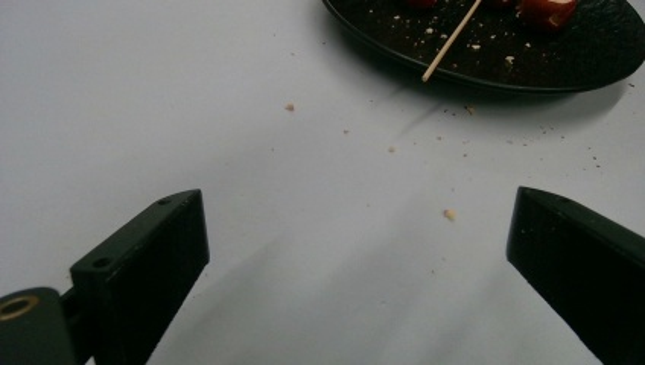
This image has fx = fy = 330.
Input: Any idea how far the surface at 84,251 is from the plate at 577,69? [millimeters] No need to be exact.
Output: 252 mm
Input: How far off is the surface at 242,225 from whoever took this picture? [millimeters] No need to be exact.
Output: 131 mm
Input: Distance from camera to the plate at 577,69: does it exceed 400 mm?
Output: No
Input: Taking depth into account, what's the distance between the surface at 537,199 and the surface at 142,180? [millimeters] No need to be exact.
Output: 144 mm
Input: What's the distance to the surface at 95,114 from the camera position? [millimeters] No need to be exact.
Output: 161 mm
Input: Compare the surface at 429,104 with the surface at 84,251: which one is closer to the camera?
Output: The surface at 84,251
